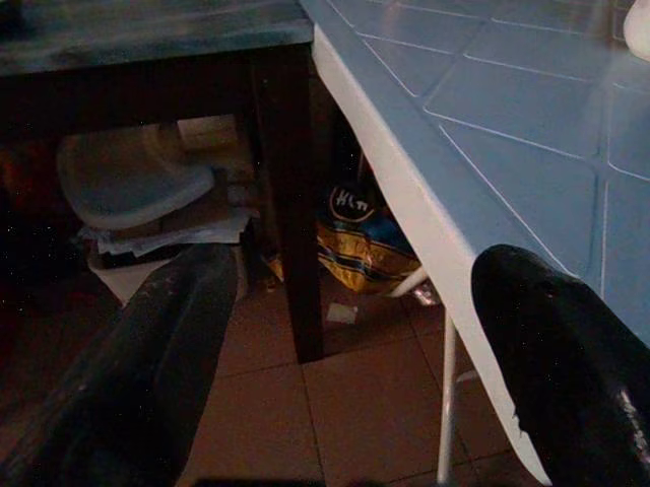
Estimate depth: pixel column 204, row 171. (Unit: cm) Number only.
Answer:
91.3
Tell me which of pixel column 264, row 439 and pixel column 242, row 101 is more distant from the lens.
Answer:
pixel column 264, row 439
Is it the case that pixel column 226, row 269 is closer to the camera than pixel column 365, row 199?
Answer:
yes
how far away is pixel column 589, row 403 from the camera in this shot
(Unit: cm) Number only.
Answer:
6.0
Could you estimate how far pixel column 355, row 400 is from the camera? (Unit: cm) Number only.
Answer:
85.0
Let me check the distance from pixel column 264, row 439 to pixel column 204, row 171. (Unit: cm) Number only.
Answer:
57.4
